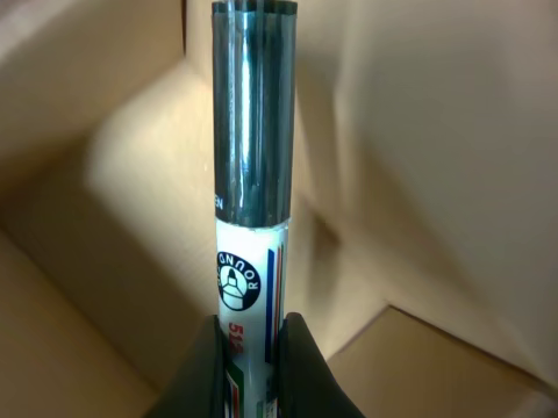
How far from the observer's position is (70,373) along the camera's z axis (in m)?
0.145

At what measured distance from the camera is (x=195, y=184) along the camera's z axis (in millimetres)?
199

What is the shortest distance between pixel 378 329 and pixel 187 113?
160 mm

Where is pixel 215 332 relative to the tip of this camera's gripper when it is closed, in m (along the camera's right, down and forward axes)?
(-0.005, -0.008, -0.015)

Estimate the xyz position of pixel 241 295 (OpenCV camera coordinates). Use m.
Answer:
(-0.008, 0.017, 0.073)

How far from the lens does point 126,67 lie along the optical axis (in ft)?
0.480

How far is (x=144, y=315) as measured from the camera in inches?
7.70

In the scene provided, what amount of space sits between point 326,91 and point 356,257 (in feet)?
0.384

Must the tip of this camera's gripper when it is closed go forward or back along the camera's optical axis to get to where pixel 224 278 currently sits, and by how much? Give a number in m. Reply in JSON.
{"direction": "back", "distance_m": 0.020}

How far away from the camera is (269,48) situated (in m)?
0.060

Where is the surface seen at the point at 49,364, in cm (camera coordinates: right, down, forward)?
(-8.8, 5.9, 13.6)

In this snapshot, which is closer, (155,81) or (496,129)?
(496,129)

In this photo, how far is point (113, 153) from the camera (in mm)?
188

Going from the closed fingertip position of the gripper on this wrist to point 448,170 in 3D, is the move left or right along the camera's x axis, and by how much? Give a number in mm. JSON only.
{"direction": "right", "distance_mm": 64}

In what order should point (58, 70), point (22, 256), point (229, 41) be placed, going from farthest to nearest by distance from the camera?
1. point (22, 256)
2. point (58, 70)
3. point (229, 41)

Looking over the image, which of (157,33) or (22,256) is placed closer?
(157,33)

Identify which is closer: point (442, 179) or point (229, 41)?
point (229, 41)

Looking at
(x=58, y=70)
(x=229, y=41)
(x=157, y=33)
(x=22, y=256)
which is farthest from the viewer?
(x=22, y=256)

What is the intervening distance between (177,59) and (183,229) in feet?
0.285

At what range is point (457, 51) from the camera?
135 mm

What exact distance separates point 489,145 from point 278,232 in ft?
0.334

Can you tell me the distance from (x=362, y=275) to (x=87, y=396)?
152 mm

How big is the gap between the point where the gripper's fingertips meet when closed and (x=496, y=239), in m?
0.094

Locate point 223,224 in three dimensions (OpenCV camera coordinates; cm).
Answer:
(-1.1, 0.3, 7.1)

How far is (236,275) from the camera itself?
73mm

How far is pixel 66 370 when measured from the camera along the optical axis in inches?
5.65
